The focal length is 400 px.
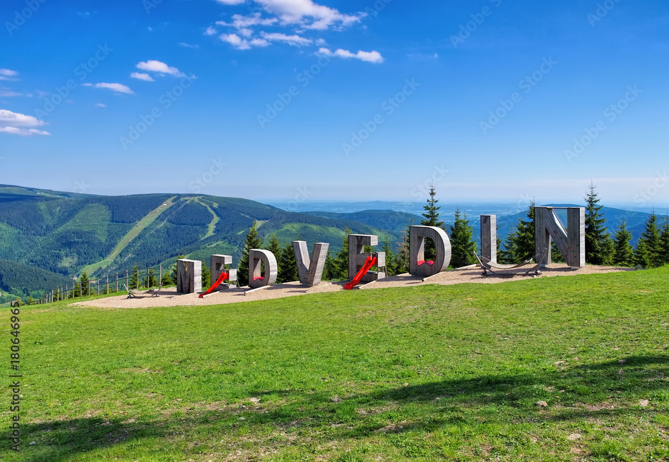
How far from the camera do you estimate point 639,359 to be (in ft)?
28.1

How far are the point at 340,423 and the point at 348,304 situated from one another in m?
11.5

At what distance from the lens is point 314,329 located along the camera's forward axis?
14.4 meters

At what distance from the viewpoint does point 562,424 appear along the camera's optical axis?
600cm

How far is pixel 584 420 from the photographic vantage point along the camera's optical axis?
19.9ft

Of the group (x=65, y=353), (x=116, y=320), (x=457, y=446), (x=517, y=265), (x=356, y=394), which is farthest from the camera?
(x=517, y=265)

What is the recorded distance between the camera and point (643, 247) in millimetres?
49750

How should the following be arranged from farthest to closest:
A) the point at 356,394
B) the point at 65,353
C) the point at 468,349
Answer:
1. the point at 65,353
2. the point at 468,349
3. the point at 356,394

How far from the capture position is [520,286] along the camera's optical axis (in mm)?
18500

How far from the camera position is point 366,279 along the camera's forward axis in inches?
1022

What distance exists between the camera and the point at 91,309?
22438 millimetres

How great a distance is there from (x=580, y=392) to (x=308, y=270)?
20.0 m

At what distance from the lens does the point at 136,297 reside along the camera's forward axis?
87.1 ft

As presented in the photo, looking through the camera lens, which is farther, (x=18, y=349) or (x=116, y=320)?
(x=116, y=320)

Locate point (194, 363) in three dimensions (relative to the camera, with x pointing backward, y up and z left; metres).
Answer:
(-11.50, -3.78, 4.01)

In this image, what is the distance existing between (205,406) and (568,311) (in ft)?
38.2

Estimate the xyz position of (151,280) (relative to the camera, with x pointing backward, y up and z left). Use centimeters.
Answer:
(-5938, -735, 2700)

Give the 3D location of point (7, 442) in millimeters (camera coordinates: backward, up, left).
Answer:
(-7219, -3786, 5862)

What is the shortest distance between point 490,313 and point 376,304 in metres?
4.98

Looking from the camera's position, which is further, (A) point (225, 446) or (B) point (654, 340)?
(B) point (654, 340)

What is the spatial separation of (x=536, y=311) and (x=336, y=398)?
8.91 m

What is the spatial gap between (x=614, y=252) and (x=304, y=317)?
164 ft

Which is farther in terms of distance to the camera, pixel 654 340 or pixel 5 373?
pixel 5 373
